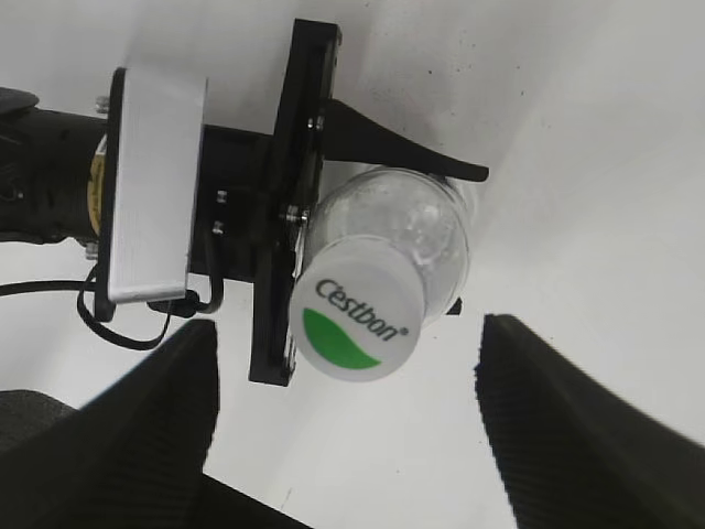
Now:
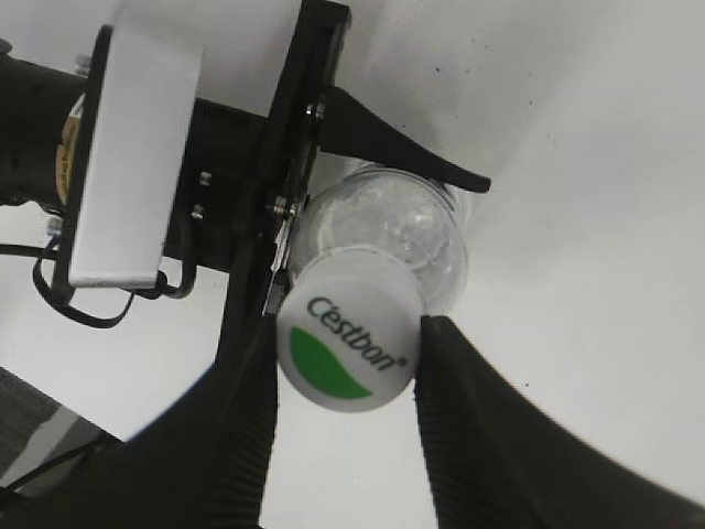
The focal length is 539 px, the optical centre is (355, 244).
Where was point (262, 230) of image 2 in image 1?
[279, 239]
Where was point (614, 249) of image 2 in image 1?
[620, 223]
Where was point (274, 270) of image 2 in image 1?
[296, 276]
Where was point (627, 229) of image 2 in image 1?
[631, 203]
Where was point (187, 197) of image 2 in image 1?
[207, 215]
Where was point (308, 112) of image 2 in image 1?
[310, 126]
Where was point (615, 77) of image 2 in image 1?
[600, 58]
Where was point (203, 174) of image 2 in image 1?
[219, 193]
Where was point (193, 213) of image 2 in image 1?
[214, 229]
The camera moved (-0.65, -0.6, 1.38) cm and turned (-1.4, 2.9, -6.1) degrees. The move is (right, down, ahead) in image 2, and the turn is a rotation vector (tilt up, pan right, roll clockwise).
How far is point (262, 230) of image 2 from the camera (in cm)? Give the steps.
Match in image 1: (279, 239)
Lens distortion: small
With the camera's turn undone = (279, 239) rotated by (1.4, -2.9, 6.1) degrees = (253, 216)
Parallax in y = 216 - 230 = -14 px
Pixels from centre = 216 - 244 = -28 px
Depth = (focal length × move down - pixels from centre × move ahead) / parallax = (539 × (-0.6) - (-28) × 1.38) / (-14) = (-323.4 - (-38.64)) / (-14) = -284.76 / (-14) = 20.3 cm
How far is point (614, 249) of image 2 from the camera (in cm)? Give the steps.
Match in image 1: (620, 223)
Lens distortion: small
With the camera's turn undone = (620, 223) rotated by (1.4, -2.9, 6.1) degrees = (589, 237)
Parallax in x = 589 - 614 = -25 px
Pixels from centre = 589 - 355 = 234 px
Depth = (focal length × move right - pixels from centre × move ahead) / parallax = (539 × (-0.65) - 234 × 1.38) / (-25) = (-350.35 - 322.92) / (-25) = -673.27 / (-25) = 26.9 cm
